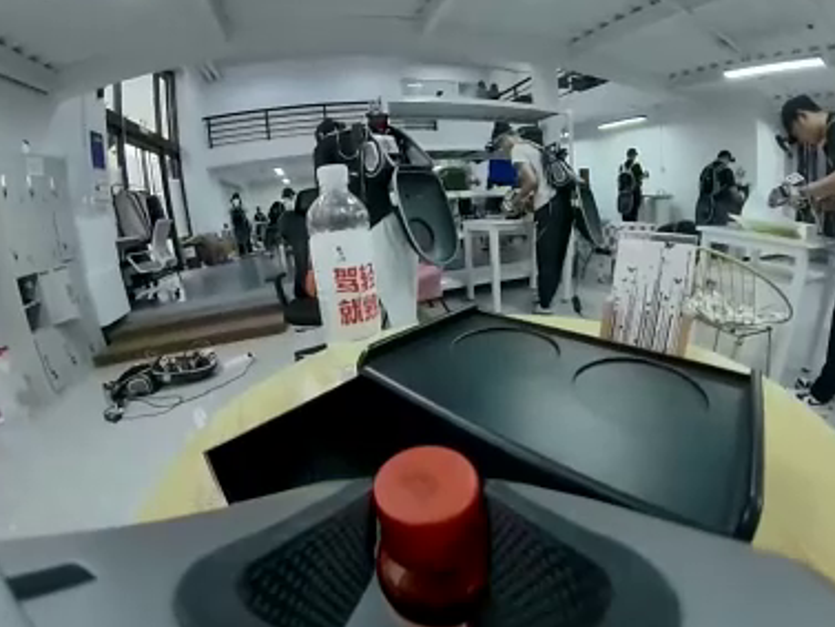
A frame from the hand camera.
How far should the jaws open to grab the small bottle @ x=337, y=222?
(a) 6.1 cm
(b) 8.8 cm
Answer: (a)
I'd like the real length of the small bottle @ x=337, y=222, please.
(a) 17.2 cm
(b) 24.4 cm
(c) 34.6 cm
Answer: (a)
